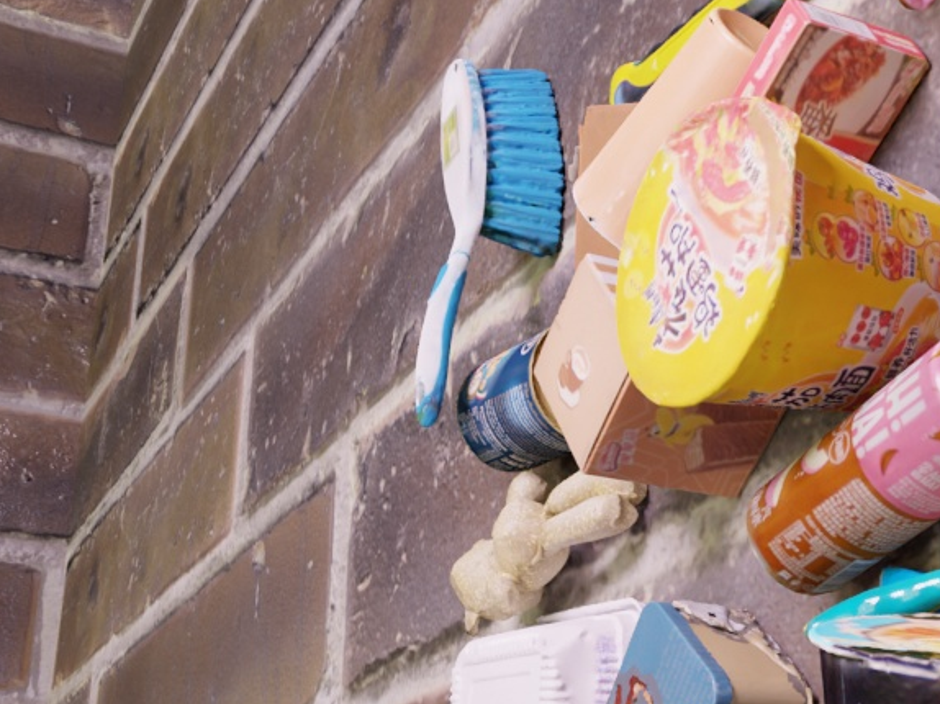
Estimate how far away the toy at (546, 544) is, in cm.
89.3
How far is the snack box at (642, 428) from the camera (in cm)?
77.4
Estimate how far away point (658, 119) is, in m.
0.740
